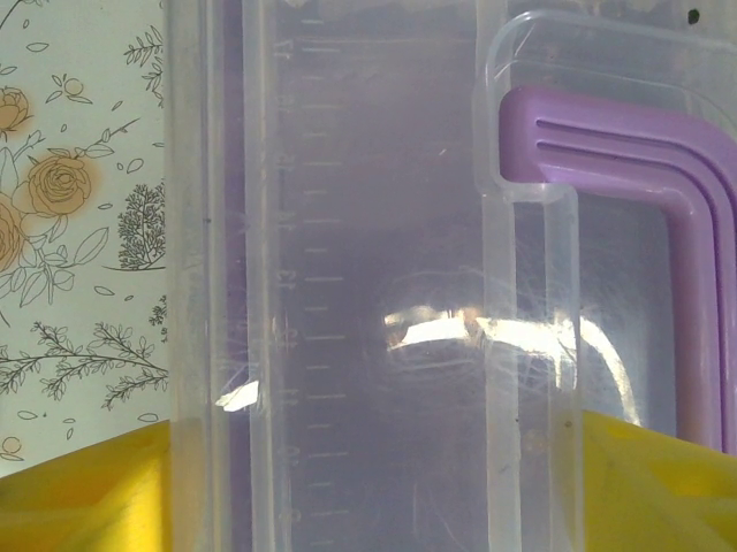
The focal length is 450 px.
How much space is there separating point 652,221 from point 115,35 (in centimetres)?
26.0

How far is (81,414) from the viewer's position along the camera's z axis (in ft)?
0.641

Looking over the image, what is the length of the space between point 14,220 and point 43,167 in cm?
2.6

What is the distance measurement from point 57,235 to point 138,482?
0.167 m

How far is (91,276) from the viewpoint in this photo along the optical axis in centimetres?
19.6

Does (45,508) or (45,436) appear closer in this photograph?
(45,508)

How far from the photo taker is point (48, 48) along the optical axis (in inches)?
7.73

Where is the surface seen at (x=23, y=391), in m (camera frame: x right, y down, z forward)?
(-0.152, 0.050, 0.194)

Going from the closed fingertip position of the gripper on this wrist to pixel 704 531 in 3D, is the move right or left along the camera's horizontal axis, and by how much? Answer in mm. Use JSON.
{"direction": "right", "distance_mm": 39}

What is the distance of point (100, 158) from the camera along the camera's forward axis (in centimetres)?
19.7

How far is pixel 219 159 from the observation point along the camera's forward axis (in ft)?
0.569

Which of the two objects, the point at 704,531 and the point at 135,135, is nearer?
the point at 704,531

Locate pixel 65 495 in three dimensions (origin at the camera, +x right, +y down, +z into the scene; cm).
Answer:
(-4.9, 3.5, 7.1)

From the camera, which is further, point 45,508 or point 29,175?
point 29,175

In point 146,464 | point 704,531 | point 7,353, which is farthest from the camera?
point 7,353

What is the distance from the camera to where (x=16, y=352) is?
19.4 centimetres

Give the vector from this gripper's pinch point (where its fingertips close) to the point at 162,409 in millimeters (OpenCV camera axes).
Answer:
(-94, 24, 103)

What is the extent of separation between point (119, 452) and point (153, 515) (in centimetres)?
1.3

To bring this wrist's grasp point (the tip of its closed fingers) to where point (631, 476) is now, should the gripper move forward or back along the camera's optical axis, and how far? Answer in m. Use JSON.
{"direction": "back", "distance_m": 0.025}

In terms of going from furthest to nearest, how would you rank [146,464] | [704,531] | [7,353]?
1. [7,353]
2. [146,464]
3. [704,531]

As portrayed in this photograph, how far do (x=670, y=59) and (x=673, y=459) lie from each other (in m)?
0.218

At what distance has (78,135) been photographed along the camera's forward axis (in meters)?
0.197

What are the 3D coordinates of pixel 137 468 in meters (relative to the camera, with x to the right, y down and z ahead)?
(-0.039, 0.032, 0.073)

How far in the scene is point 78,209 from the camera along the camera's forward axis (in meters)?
0.196

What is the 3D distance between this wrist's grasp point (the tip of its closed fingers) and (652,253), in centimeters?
17.9

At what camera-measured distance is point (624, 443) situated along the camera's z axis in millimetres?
76

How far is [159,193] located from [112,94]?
0.049m
